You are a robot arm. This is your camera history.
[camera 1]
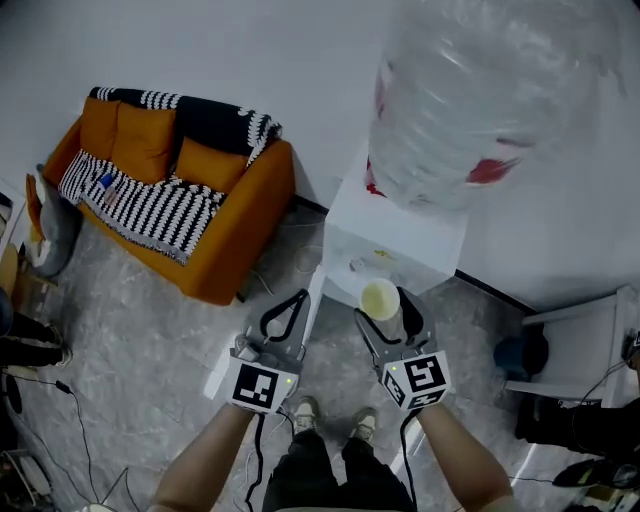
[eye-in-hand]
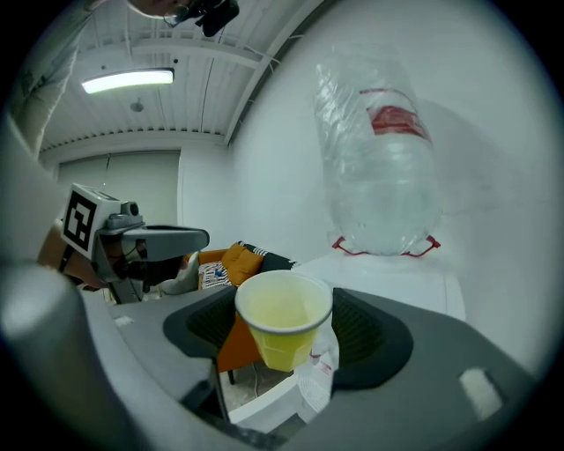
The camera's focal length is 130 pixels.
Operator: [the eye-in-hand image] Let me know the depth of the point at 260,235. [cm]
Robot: 144 cm
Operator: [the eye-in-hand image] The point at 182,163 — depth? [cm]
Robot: 212 cm
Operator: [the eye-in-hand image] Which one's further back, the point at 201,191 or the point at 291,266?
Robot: The point at 201,191
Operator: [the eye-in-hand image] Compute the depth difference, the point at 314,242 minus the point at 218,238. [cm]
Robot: -162 cm
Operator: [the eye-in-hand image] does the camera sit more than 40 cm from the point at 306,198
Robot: Yes
